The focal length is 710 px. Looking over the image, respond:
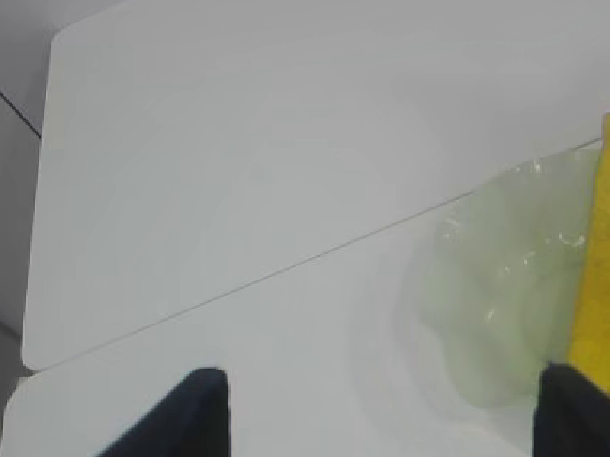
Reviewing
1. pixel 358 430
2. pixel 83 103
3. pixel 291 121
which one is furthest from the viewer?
pixel 83 103

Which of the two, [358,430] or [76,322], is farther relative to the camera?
[76,322]

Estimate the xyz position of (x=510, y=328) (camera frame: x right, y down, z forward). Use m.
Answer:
(0.145, 0.071, 0.495)

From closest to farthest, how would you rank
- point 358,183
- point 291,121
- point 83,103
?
point 358,183
point 291,121
point 83,103

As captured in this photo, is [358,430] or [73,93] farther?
[73,93]

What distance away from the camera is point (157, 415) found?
101 millimetres

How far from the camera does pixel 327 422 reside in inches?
19.96

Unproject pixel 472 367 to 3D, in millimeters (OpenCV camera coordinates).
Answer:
(108, 90, 453)

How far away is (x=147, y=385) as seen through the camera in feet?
1.944

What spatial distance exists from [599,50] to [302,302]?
0.358 metres

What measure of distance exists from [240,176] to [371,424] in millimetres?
312

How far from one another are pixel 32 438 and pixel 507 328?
15.36 inches

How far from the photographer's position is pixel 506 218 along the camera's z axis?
518 mm

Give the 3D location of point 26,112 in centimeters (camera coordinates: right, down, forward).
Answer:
(-42.6, -17.9, 115.2)

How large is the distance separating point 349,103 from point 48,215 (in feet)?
1.122

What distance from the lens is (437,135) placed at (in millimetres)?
649

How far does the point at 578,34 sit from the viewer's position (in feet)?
2.184

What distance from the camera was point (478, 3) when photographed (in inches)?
29.57

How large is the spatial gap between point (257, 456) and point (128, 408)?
130mm

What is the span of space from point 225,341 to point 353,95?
293mm

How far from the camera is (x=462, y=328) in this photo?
0.479 m

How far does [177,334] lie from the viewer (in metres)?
0.614

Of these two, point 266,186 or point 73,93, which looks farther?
point 73,93
